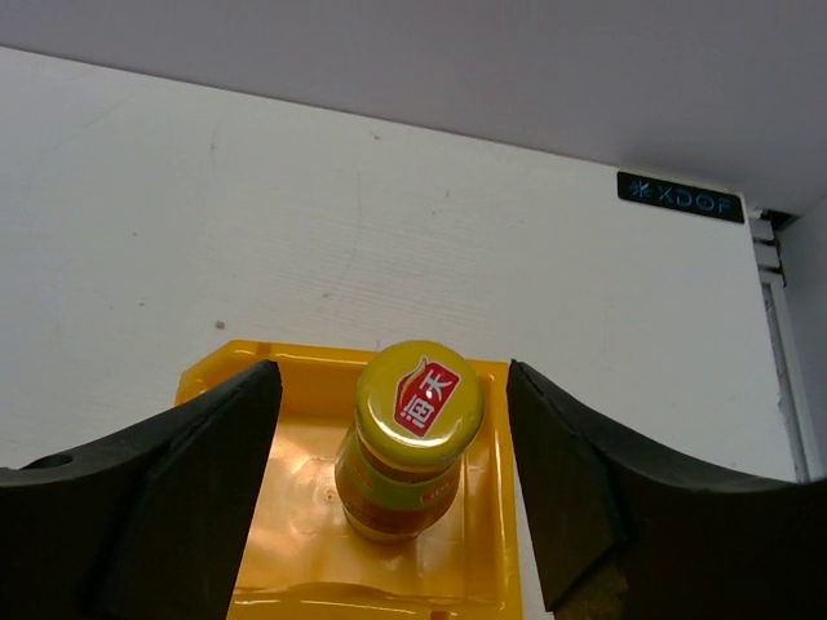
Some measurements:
Input: Find the left/right offset of the yellow-capped sauce bottle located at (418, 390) relative to the tips of the gripper. Roughly is fine.
Output: 7 mm right
